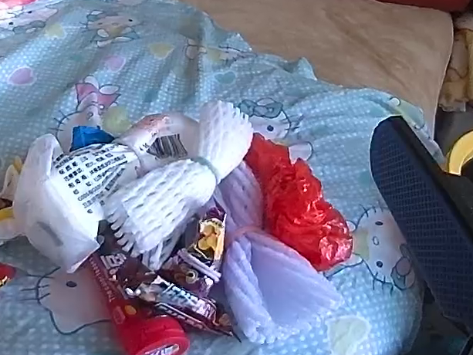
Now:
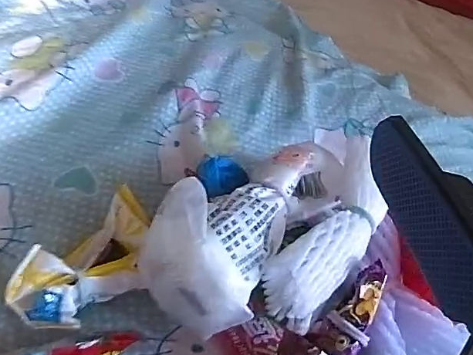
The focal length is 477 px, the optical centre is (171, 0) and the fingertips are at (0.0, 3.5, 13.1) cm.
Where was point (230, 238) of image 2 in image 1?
[71, 177]
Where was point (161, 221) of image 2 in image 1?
[24, 170]
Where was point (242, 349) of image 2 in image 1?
[102, 281]
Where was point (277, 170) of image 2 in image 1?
[134, 133]
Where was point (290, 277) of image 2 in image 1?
[124, 211]
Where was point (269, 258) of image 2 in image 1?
[109, 196]
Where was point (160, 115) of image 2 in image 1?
[60, 107]
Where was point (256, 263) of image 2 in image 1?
[97, 199]
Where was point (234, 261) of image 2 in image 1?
[77, 195]
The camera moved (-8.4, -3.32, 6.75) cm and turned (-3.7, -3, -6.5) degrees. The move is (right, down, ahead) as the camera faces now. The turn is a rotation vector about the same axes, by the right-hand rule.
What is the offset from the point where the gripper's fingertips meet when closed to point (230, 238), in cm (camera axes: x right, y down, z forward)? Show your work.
Match in image 1: (71, 177)
Lens distortion: too large to triangulate
Depth by eye ≈ 20.7 cm
Right of the camera ≈ 2.8 cm
Down from the camera ≈ 11.4 cm
Offset = (right, down, depth) - fingertips = (2.8, 11.4, 20.7) - (0.0, 3.5, 13.1) = (2.8, 7.9, 7.6) cm
Is that point where the fingertips would close? no
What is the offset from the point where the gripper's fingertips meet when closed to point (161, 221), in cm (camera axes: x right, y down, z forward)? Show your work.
Match in image 1: (24, 170)
Lens distortion: too large to triangulate
Depth by eye ≈ 22.2 cm
Right of the camera ≈ -0.5 cm
Down from the camera ≈ 11.1 cm
Offset = (right, down, depth) - fingertips = (-0.5, 11.1, 22.2) - (0.0, 3.5, 13.1) = (-0.5, 7.6, 9.1) cm
Is that point where the fingertips would close? no
